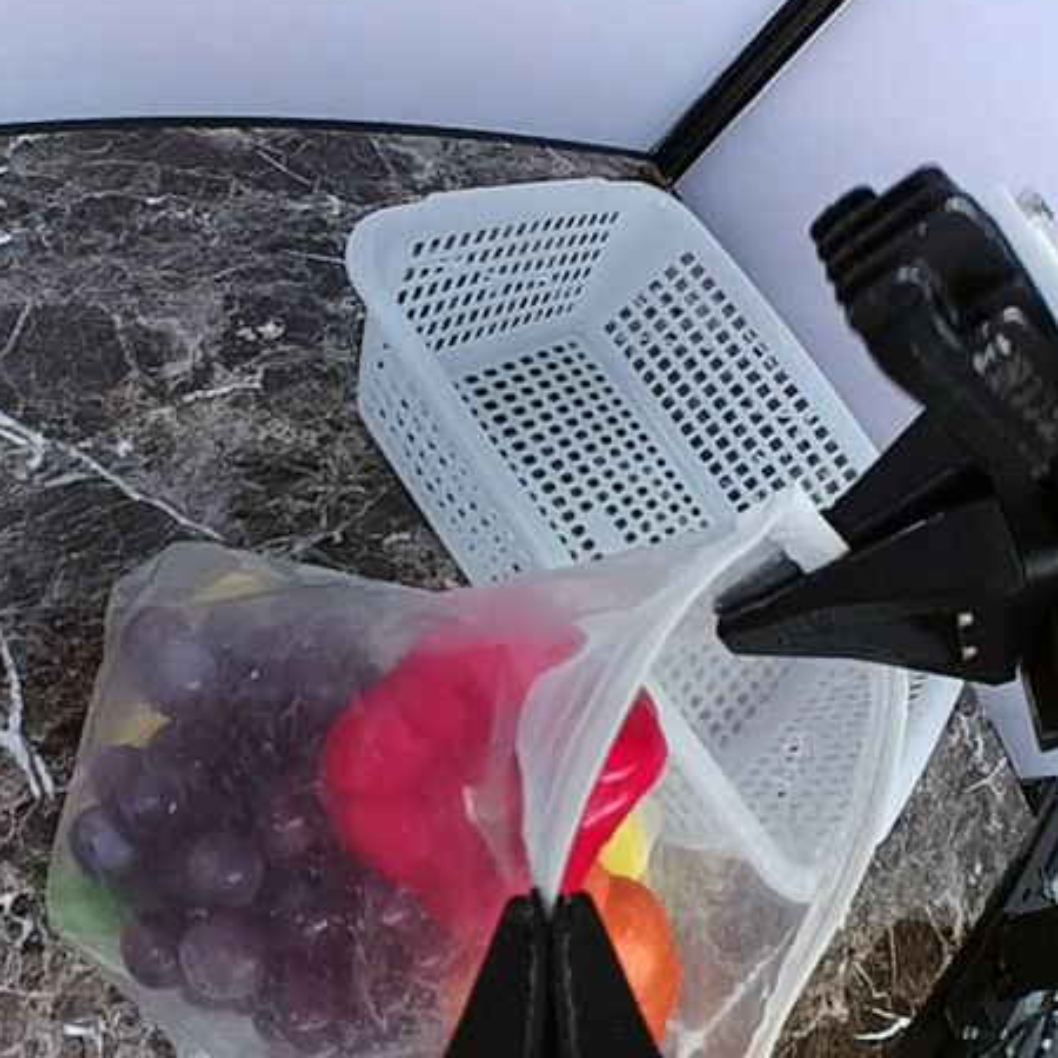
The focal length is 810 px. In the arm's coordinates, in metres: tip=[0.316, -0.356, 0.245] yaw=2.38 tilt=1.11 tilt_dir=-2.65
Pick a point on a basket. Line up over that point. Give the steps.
Basket: at (586, 389)
Going straight down, the gripper lands at: (223, 944)
Offset right in the image: about 0.168 m
Offset up in the image: about 0.334 m
Image right, in the arm's axes = (cos(yaw), sin(yaw)) = (cos(2.38), sin(2.38)) = (-0.724, 0.690)
Image up, in the arm's axes = (-sin(yaw), cos(yaw)) = (-0.690, -0.724)
Move = offset right * image right + offset up * image up = 0.168 * (-0.724, 0.690) + 0.334 * (-0.690, -0.724) = (-0.352, -0.126) m
Target = tip + move = (0.316, -0.356) + (-0.352, -0.126) = (-0.036, -0.482) m
Length of the move = sqrt((-0.352)^2 + (-0.126)^2) = 0.374 m
Lined up to begin with (within 0.02 m)? 0.374 >= 0.02, so no
